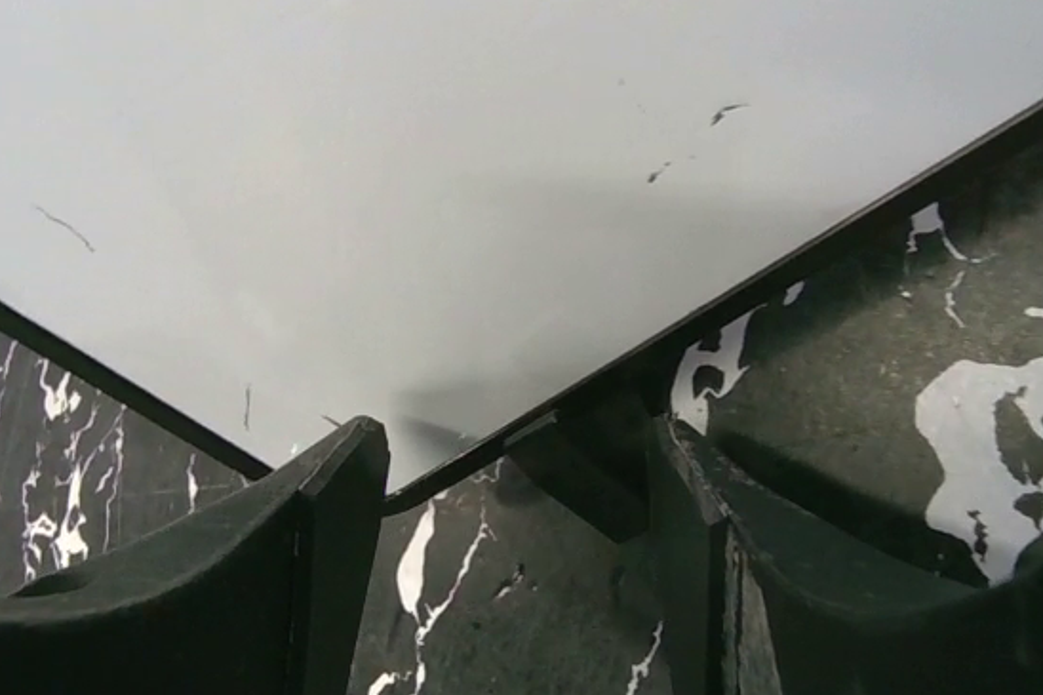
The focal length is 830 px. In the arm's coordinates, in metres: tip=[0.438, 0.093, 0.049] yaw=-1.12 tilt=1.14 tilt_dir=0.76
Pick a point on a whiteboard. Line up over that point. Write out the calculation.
Whiteboard: at (282, 119)
Spot straight below the gripper: (570, 440)
Gap right in the image ~ -0.005 m
Gap up in the image ~ 0.042 m
Image right, in the arm's axes = (cos(yaw), sin(yaw)) = (cos(-1.12), sin(-1.12)) = (0.436, -0.900)
Image up, in the arm's axes = (-sin(yaw), cos(yaw)) = (0.900, 0.436)
Move = gap right * image right + gap up * image up = -0.005 * (0.436, -0.900) + 0.042 * (0.900, 0.436) = (0.036, 0.023) m
Target = tip + move = (0.438, 0.093) + (0.036, 0.023) = (0.474, 0.116) m
Distance to move = sqrt(0.036**2 + 0.023**2) = 0.043 m
Lined up before the move (within 0.02 m)? 0.043 >= 0.02, so no
